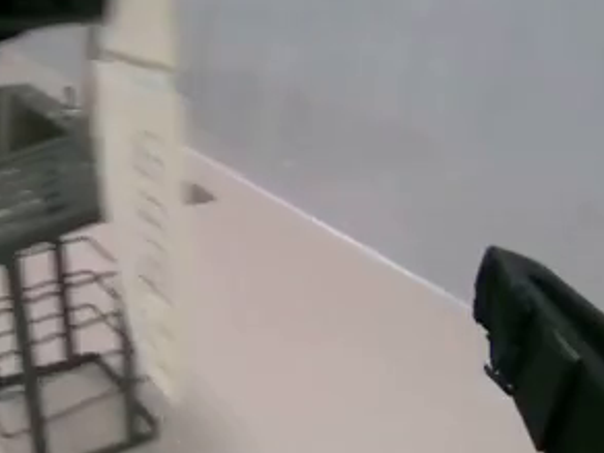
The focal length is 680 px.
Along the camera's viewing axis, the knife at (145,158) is 21.3 centimeters out.
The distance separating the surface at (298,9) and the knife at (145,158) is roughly 79.2 centimeters.
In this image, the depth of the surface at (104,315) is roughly 63.0 centimeters.
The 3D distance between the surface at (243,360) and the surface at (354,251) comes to 25.9 centimeters.
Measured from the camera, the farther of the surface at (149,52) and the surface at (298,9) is the surface at (298,9).
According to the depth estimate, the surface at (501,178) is 77.3 centimeters from the camera.
